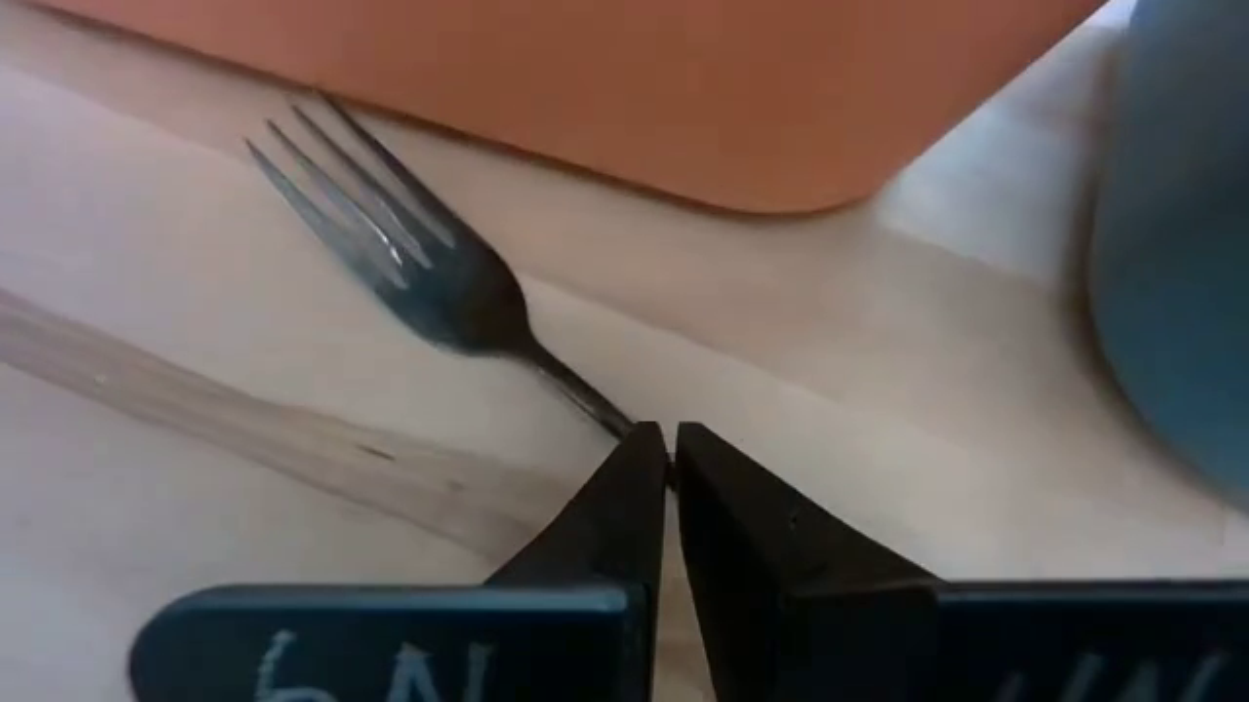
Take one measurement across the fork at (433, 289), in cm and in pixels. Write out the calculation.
True size: about 2.4 cm
Opposite edges: (402, 321), (483, 240)
Apparent size = sqrt((483 - 402)^2 + (321 - 240)^2) = 115 px
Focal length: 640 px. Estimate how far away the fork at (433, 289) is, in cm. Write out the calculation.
Depth = focal length * true size / apparent size = 640 * 2.4 / 115 = 13.4 cm
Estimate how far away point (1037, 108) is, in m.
0.156
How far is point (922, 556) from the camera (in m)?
0.119
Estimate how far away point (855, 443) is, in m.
0.125
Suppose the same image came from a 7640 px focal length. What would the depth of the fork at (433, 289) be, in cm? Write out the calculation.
Depth = focal length * true size / apparent size = 7640 * 2.4 / 115 = 159.4 cm
